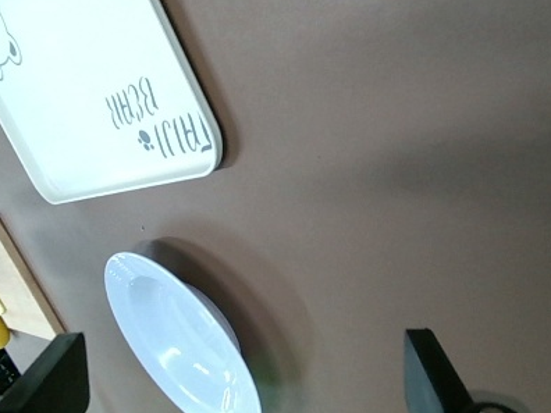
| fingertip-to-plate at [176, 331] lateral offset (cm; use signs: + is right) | -10.0 |
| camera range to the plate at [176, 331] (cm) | 57.3 |
